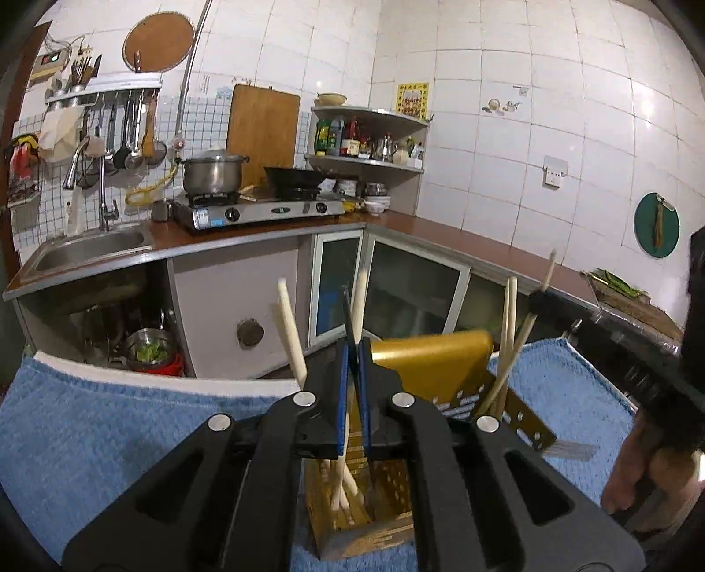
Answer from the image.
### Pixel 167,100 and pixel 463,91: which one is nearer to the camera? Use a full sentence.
The nearer to the camera, of pixel 167,100 and pixel 463,91, is pixel 167,100.

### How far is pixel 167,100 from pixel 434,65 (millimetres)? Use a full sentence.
The distance of pixel 167,100 from pixel 434,65 is about 1607 mm.

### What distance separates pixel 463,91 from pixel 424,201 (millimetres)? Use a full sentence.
Pixel 463,91 and pixel 424,201 sit about 798 mm from each other.

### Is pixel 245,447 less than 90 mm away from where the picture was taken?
yes

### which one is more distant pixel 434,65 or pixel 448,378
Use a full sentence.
Out of pixel 434,65 and pixel 448,378, the one further from the camera is pixel 434,65.

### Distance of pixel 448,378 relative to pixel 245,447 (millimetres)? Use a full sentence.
The estimated distance from pixel 448,378 to pixel 245,447 is 134 mm.

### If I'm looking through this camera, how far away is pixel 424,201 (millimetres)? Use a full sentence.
From the viewpoint of this photo, pixel 424,201 is 1674 mm away.

